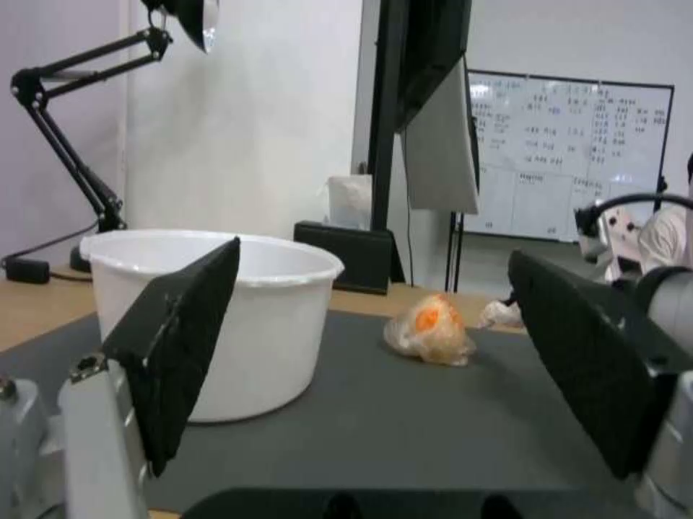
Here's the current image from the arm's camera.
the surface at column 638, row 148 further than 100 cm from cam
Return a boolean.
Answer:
true
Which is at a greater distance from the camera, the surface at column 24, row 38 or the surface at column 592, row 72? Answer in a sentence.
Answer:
The surface at column 592, row 72 sits farther back.
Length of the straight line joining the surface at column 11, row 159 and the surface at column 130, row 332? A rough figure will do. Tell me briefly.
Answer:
Close to 98 cm.
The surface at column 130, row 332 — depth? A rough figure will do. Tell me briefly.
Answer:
Roughly 8 cm from the viewpoint.
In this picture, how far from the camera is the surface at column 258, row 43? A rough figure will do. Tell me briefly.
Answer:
Somewhere near 80 cm.
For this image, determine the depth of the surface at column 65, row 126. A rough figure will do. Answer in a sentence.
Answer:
The depth is 77 cm.
